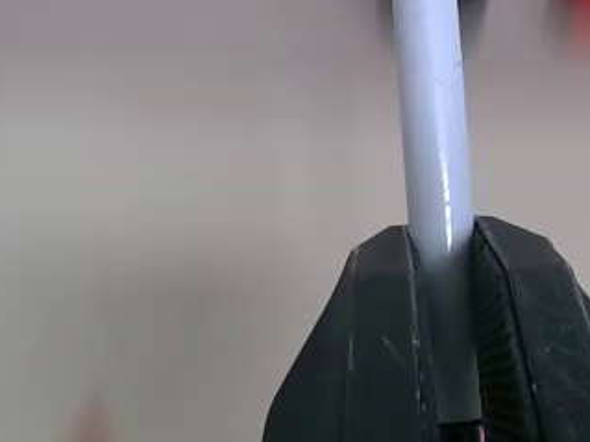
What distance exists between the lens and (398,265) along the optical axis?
0.276 ft

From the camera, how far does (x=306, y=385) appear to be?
0.069m

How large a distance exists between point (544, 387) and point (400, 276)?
23mm

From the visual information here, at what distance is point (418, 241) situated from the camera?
95 mm

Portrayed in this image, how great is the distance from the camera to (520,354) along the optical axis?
67 mm

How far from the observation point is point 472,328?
0.299 feet

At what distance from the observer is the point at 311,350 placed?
0.073 m

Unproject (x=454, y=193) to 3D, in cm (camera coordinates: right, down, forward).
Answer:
(2.1, -0.4, 9.4)

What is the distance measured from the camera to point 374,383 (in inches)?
2.61

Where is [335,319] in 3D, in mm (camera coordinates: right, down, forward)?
(4, 10, 76)

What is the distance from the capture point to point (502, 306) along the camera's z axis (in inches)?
2.89

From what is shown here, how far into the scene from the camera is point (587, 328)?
6.9 cm

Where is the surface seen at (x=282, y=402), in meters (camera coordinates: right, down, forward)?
(-0.001, 0.017, 0.068)
